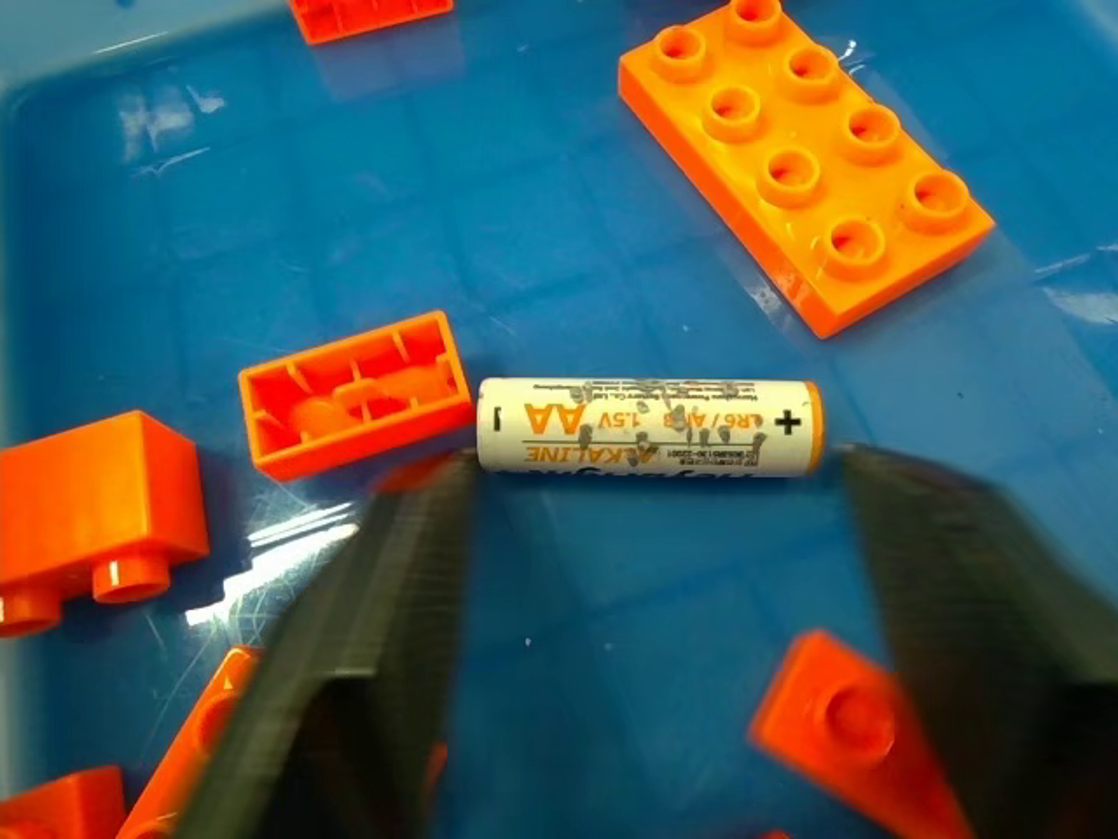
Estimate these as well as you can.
How wide should I open the fingers to get around the AA battery at [647, 427]?
About 1.4 cm
Could you tell me how long the AA battery at [647, 427] is in the real world?
About 5.1 cm
The AA battery at [647, 427] — depth?
About 10.0 cm
